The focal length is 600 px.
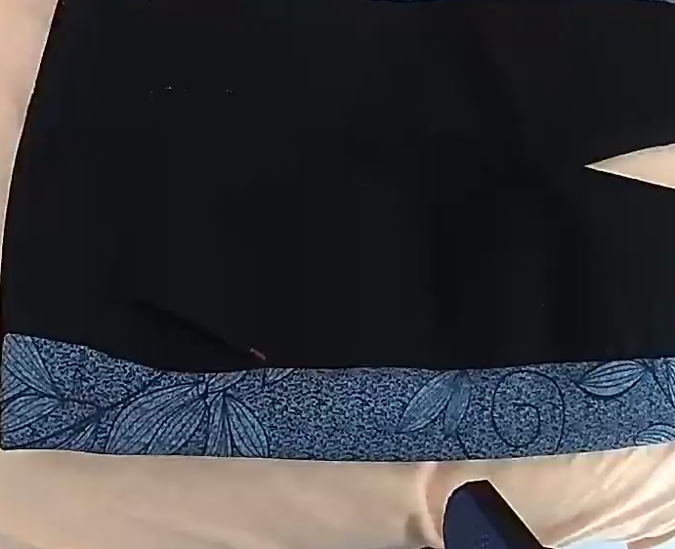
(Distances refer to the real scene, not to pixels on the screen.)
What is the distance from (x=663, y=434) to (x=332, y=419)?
0.799 feet

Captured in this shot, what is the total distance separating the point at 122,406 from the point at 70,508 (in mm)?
83

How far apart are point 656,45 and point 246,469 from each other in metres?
0.494

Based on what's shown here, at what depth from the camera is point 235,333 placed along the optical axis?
0.306 meters

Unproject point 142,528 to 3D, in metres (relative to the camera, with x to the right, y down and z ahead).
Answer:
(-0.109, 0.150, 0.315)

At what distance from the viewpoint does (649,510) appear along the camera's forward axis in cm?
39.5

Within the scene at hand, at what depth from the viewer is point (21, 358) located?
0.269 m

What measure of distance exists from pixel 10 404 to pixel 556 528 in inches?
14.24

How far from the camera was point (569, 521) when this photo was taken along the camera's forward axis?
1.243 ft

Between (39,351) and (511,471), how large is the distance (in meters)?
0.295

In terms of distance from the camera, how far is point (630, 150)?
423 mm

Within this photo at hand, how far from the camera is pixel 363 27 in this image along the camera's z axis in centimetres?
41.6

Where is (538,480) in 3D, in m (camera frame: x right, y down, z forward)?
(0.141, 0.132, 0.372)

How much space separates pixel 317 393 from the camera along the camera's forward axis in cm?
32.3

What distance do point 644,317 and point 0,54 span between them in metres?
0.496

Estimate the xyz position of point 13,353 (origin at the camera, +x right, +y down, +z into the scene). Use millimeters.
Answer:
(-162, 39, 268)

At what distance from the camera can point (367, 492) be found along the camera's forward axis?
1.146 ft

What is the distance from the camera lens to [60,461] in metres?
0.301
